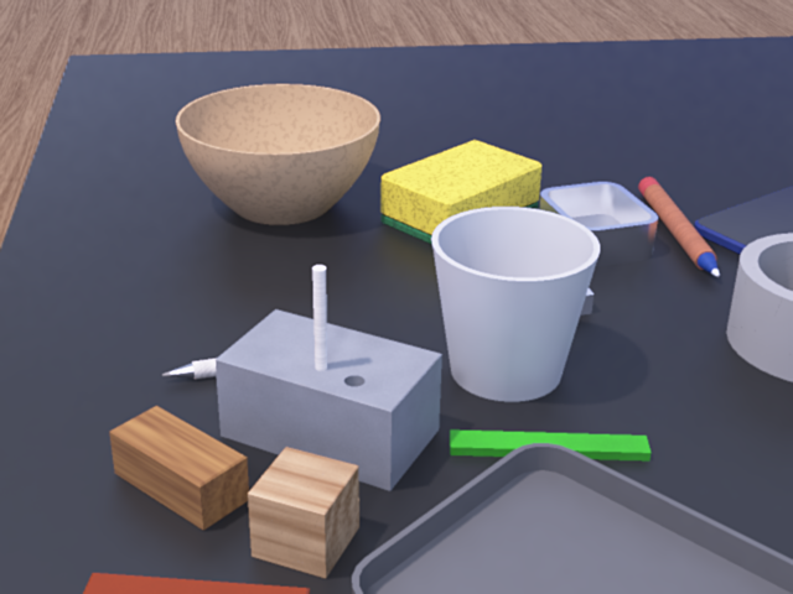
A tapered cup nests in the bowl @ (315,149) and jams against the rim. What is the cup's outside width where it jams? 13.6 cm.
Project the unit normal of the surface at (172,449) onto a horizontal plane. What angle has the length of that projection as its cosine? 90°.
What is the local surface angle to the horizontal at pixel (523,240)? 80°.
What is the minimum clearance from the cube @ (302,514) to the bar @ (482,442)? 7.0 cm.
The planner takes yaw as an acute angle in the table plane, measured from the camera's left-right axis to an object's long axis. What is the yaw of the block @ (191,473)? 40°.
